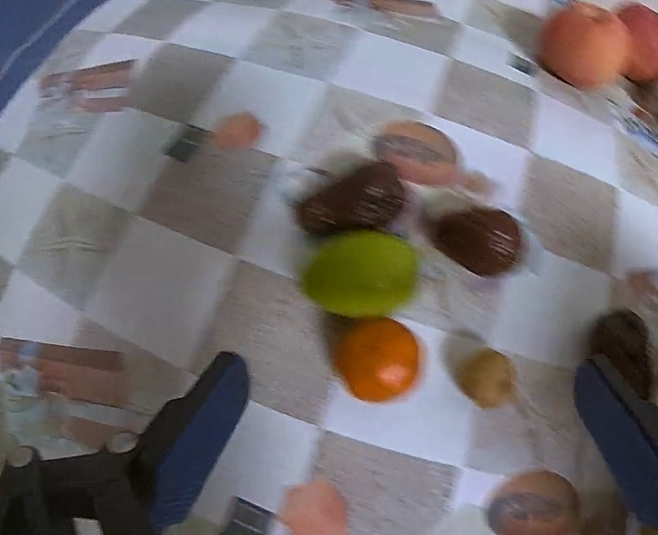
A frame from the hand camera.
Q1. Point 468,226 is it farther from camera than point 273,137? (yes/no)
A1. no

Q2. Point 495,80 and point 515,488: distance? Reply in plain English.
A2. 25cm

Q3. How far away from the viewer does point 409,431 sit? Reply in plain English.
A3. Estimated at 18cm.

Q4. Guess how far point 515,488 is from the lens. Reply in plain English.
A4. It's 16cm away.

